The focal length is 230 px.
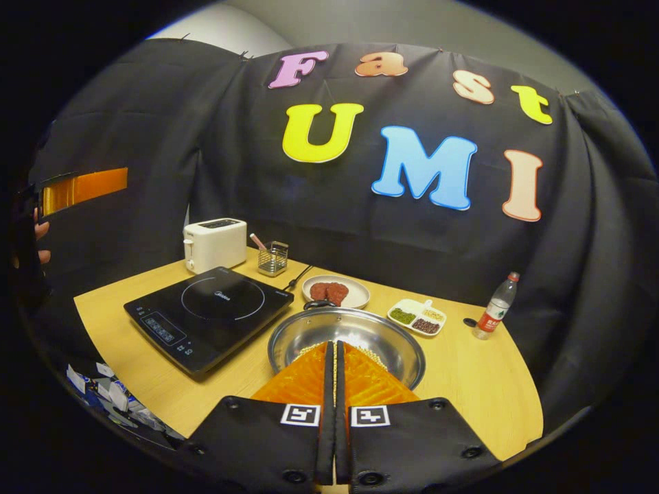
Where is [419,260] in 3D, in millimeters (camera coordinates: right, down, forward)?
(320, 53, 744)

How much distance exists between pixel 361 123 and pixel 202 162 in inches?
32.71

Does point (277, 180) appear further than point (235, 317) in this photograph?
Yes

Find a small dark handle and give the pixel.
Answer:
(317, 304)

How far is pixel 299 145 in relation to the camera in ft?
2.64

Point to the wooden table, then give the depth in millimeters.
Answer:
[487,387], 282 millimeters

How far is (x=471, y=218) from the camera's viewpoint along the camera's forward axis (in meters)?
0.65

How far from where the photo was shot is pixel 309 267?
0.85m

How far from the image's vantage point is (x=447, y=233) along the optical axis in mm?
691

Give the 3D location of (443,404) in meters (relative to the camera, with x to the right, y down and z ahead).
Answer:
(0.044, 0.071, 0.057)

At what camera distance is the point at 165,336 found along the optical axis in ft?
0.89

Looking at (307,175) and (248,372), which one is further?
(307,175)

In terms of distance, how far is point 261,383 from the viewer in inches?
11.25

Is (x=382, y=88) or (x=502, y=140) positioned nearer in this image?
(x=502, y=140)

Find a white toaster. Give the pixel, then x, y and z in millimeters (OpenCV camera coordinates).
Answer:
[215, 244], at (-356, -10, 624)

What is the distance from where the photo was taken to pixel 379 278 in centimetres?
80.9

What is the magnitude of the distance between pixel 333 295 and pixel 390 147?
600 mm

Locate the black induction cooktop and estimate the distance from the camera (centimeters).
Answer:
[211,315], 36.9 centimeters

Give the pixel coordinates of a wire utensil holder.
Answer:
(274, 259)

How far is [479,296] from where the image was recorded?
0.68m

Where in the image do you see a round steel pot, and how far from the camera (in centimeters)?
(378,333), 42.1 centimeters

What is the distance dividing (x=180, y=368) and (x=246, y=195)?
0.84 metres

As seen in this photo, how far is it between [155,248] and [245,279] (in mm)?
888
